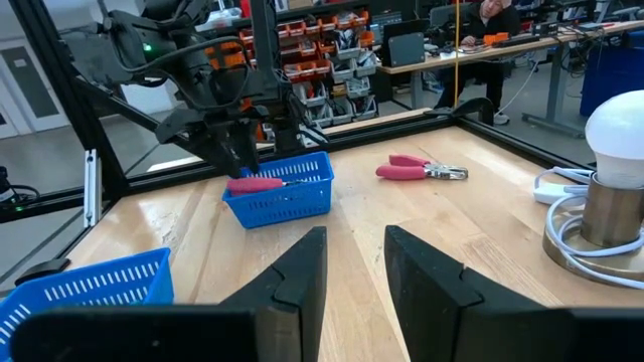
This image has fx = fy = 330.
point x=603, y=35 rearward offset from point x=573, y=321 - 2251mm
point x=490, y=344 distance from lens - 50mm
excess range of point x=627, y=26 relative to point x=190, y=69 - 1930mm
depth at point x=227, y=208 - 535mm
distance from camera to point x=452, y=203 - 428mm
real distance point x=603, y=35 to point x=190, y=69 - 2984mm
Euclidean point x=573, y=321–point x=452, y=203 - 418mm
